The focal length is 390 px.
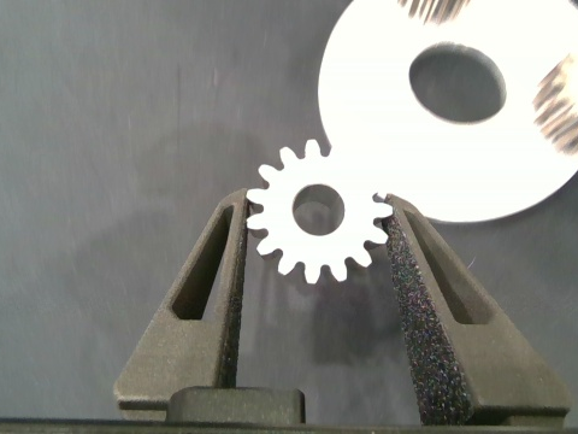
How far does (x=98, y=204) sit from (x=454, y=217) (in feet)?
0.609

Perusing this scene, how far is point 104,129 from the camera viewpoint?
8.57 inches

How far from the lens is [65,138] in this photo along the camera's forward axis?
0.217 metres

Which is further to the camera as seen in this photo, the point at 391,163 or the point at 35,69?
the point at 35,69

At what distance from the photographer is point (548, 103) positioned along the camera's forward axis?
181 mm

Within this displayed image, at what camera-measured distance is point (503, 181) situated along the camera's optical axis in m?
0.195

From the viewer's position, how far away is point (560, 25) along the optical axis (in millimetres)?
211

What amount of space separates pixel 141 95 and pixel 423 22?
0.163 metres

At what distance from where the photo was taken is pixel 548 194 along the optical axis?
0.630 ft

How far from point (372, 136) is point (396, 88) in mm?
31

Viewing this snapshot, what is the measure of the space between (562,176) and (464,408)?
0.172 meters

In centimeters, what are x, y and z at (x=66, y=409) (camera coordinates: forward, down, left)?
(18.7, 9.4, 10.8)

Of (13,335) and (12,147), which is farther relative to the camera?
(12,147)

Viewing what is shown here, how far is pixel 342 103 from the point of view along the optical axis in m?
0.209

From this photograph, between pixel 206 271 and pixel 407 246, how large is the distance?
0.162 ft

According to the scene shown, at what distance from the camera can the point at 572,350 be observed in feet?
0.604

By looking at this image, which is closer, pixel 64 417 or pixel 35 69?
pixel 64 417

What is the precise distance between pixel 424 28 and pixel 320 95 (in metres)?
0.070

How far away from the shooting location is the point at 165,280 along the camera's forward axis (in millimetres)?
198

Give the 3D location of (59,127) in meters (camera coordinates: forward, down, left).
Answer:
(0.219, -0.051, 0.131)

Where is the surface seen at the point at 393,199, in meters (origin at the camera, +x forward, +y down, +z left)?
(0.113, -0.005, -0.030)
